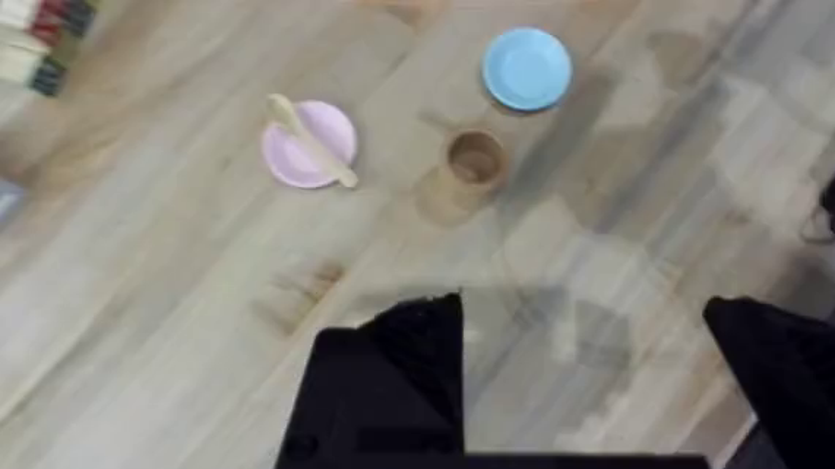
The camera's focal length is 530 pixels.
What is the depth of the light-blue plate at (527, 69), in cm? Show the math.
Real size: about 8.5 cm
Edge pixels: (480, 70), (573, 70)
Size in pixels = 573 - 480 = 93 px
Depth = focal length * real size / size in pixels = 530 * 8.5 / 93 = 48.4 cm
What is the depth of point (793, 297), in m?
0.473
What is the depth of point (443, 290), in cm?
46.0
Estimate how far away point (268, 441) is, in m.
0.434
